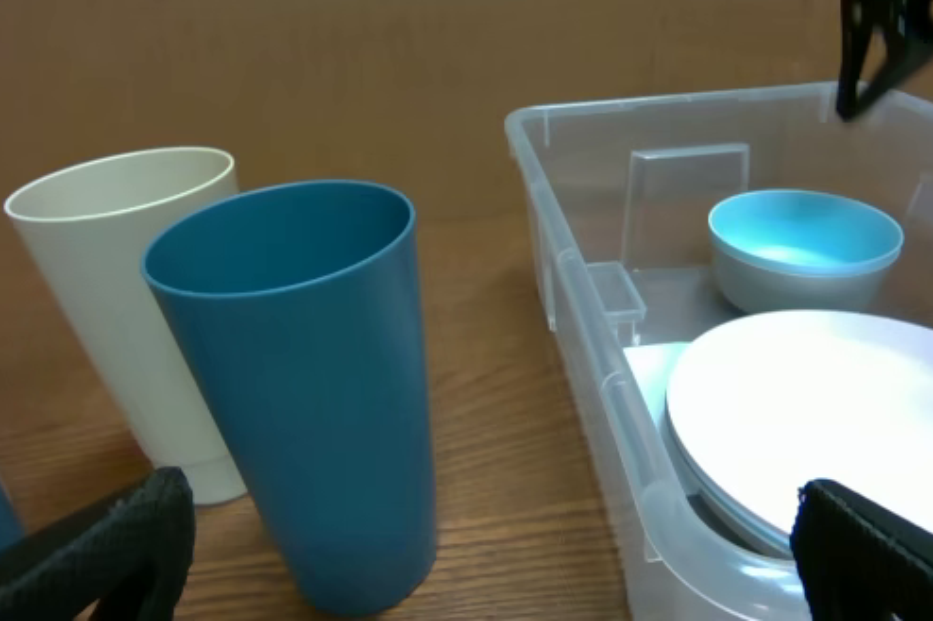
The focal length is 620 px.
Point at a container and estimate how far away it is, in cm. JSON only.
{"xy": [629, 161], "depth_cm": 45.8}
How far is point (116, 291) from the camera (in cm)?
24.5
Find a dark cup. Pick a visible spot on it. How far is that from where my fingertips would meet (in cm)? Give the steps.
Where the fingertips would meet: pixel (493, 500), depth ≈ 9.5 cm
Dark cup: pixel (310, 321), depth ≈ 17.6 cm
Ahead = object depth − fingertip depth = 17.6 − 9.5 = 8.1 cm
Right of the fingertips ≈ -5.3 cm
Down from the fingertips ≈ -2.3 cm
Straight-line distance = √(ahead² + right² + down²) = √(8.1² + (-5.3)² + (-2.3)²) = 9.9 cm
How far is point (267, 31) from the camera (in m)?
0.52
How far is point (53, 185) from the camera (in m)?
0.27
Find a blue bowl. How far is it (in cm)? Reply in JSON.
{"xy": [788, 231], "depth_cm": 43.9}
